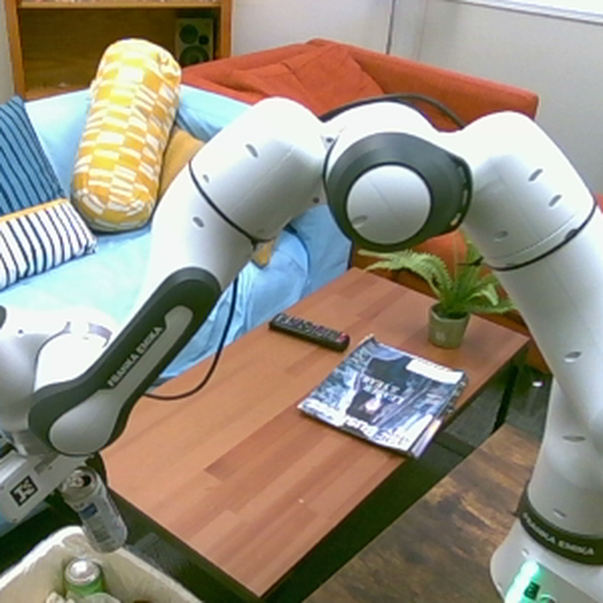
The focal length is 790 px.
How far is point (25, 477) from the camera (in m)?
0.97
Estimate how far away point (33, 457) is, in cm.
95.9
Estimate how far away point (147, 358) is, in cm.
77.7
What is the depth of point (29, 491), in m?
0.97
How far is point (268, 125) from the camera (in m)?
0.71
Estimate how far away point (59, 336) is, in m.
0.86
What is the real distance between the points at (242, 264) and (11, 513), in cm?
43.6
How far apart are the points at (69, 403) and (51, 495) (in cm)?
26.8
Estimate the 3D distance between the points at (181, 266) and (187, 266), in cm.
0.6
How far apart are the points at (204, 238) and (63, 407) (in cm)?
21.9
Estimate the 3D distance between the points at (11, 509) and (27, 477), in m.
0.04
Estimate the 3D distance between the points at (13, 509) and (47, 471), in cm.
6.1
